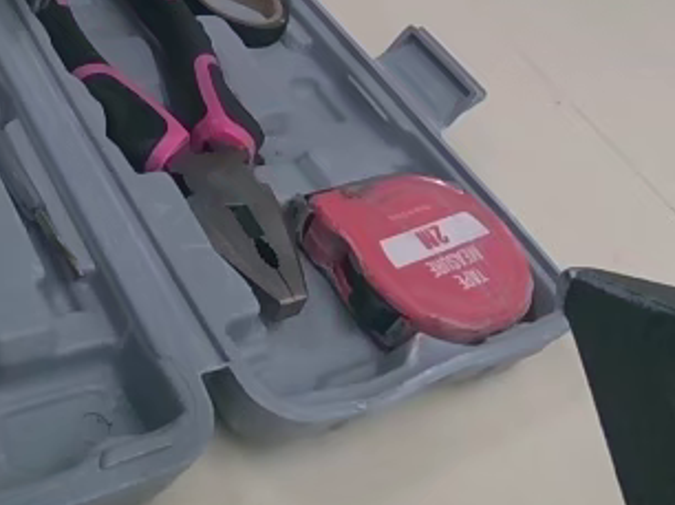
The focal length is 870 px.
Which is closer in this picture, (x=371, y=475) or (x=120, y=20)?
(x=371, y=475)

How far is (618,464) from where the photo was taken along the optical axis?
9.5cm

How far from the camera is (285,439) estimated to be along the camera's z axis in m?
0.221

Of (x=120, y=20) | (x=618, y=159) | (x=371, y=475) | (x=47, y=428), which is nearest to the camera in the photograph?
(x=47, y=428)

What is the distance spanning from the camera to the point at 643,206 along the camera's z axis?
386 mm

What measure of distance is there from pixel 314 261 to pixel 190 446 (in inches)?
3.32

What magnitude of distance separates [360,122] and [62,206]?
120 millimetres

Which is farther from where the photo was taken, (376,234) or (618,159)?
(618,159)

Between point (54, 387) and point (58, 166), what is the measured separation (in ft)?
0.208

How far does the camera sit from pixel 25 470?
0.175 meters

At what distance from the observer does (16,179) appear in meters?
0.221

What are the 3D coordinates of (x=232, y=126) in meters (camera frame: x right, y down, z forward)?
(-0.031, -0.037, 0.257)

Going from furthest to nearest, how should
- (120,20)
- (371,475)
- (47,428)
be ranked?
(120,20) → (371,475) → (47,428)

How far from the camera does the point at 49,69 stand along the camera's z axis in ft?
0.814

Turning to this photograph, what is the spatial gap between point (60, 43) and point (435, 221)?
4.92 inches

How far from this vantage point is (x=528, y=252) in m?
0.280

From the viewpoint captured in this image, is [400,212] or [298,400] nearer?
[298,400]

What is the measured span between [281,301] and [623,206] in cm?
20.3

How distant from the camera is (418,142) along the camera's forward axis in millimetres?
305

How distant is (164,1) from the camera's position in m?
0.290

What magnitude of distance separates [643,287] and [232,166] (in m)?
0.173

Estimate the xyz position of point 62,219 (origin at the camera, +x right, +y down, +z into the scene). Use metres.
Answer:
(-0.070, -0.008, 0.217)

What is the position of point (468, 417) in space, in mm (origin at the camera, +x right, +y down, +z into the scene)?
(36, 46, 256)
